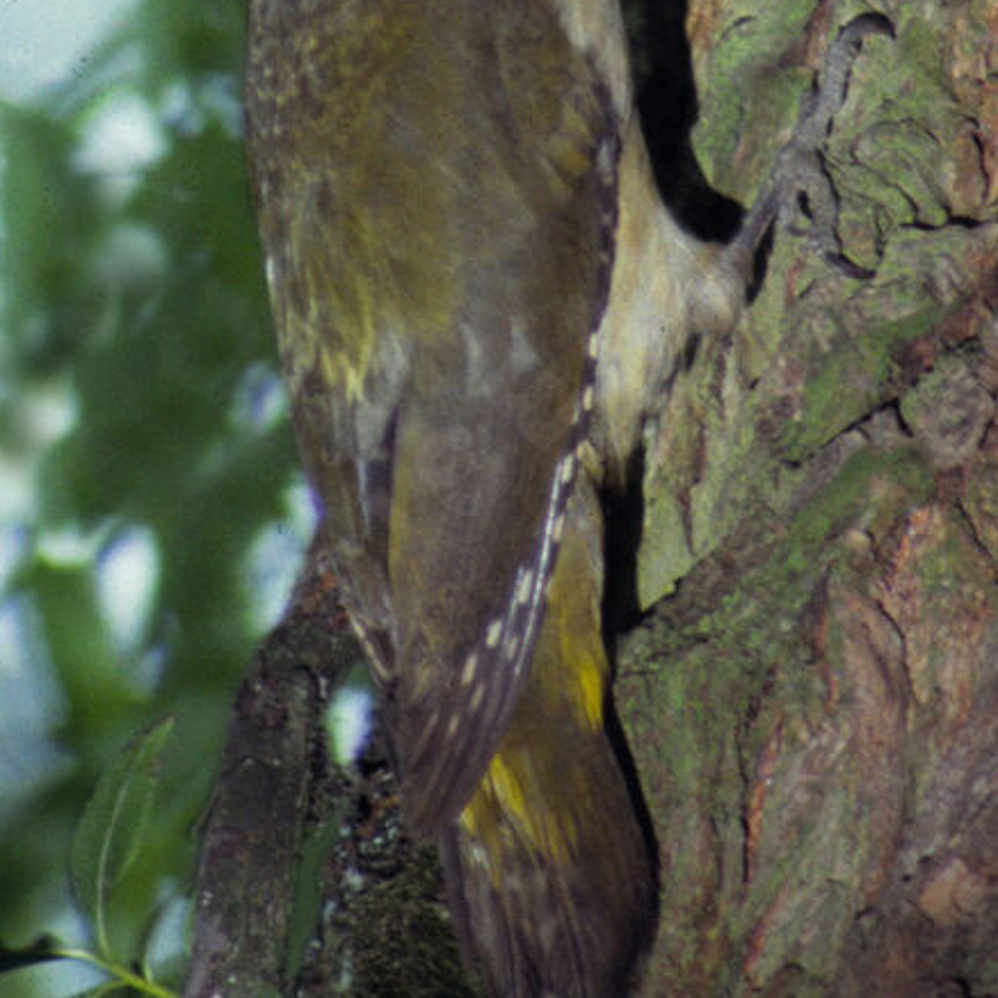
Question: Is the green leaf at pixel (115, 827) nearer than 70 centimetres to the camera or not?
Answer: Yep

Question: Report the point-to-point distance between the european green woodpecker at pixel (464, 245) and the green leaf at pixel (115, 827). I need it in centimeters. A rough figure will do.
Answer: 12 centimetres

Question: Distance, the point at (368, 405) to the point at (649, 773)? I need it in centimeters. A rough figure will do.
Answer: 9 centimetres

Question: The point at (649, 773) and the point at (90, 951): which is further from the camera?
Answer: The point at (90, 951)

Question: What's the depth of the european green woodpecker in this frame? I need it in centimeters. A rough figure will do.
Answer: 43 centimetres

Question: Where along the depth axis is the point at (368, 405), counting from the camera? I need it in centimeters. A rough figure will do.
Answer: 43 centimetres

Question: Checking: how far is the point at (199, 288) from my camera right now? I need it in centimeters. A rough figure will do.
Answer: 50 centimetres

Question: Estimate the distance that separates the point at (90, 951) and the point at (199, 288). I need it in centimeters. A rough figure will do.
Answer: 13 centimetres

